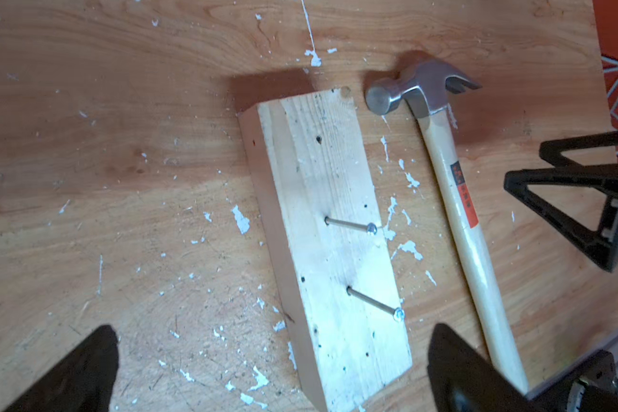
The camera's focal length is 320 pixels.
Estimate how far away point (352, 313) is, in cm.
22.2
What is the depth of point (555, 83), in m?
0.453
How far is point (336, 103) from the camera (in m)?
0.232
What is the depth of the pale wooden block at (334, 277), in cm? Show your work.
True size ≈ 20.0 cm
Opposite edges: (293, 97), (363, 401)
Size in the image = √((363 − 293)² + (401 − 97)²) = 312 px
Depth = focal length × true size / size in the image = 320 × 20.0 / 312 = 20.5 cm
